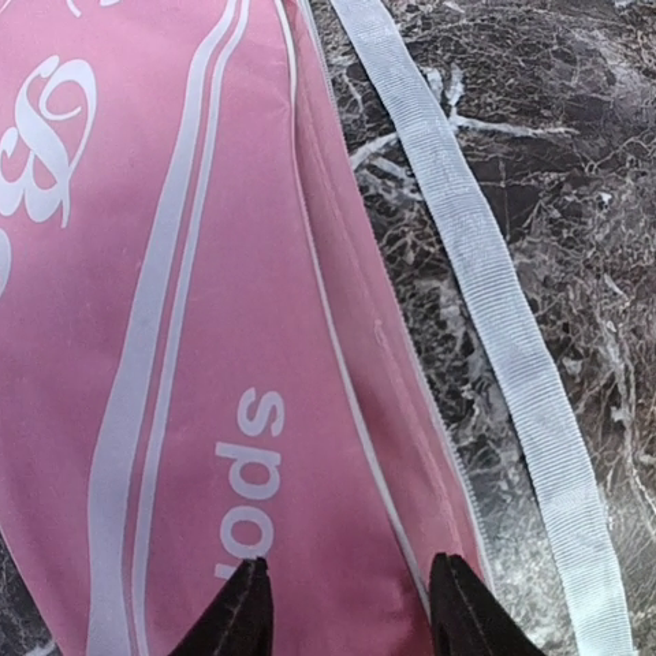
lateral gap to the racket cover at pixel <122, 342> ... 6.3 cm left.
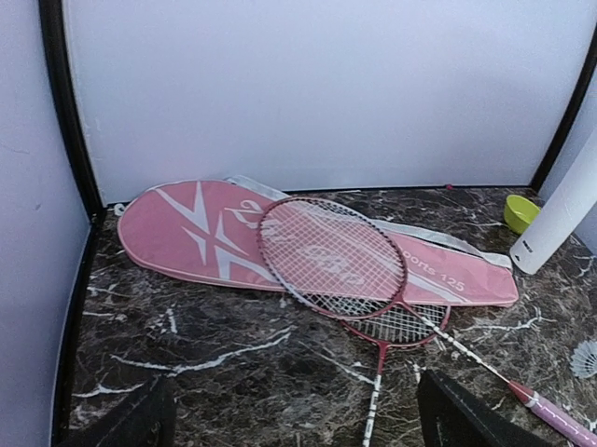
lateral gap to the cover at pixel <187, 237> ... 16.3 cm left.
